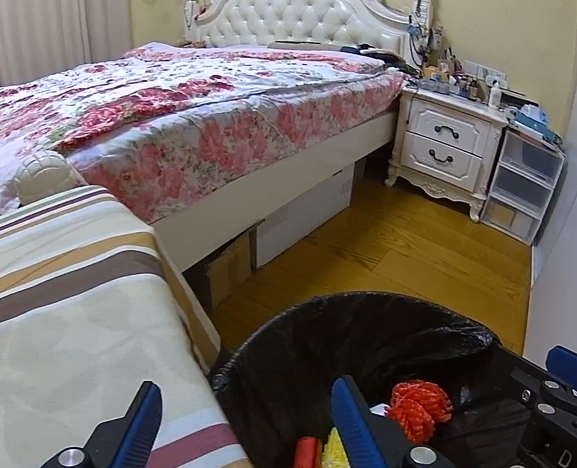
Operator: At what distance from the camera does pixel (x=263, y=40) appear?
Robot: approx. 216.5 centimeters
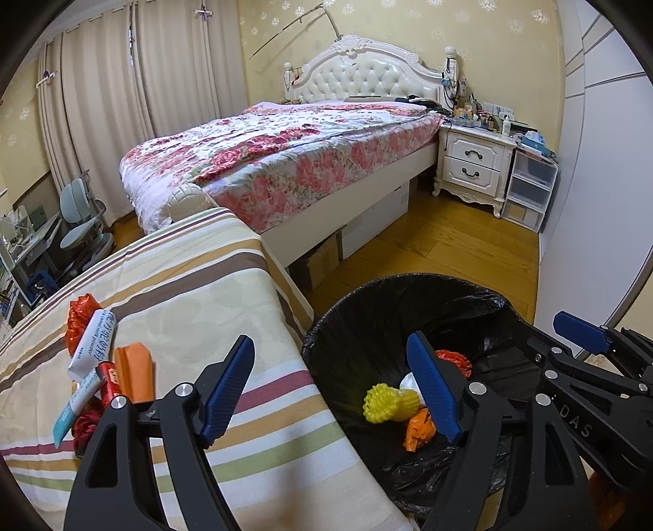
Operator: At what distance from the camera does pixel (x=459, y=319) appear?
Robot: approx. 29.6 centimeters
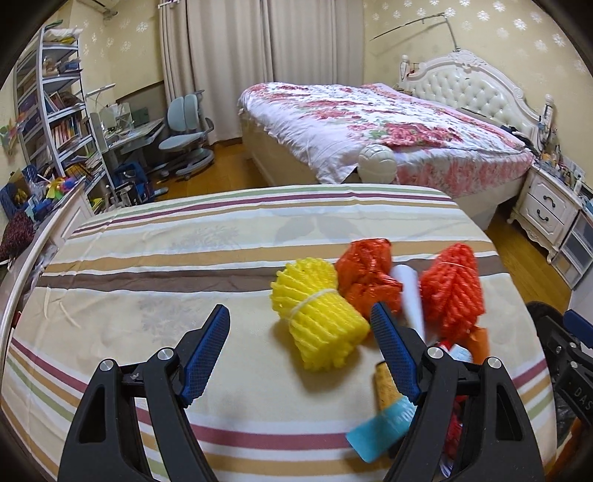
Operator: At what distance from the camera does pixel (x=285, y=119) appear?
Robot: approx. 78.4 centimeters
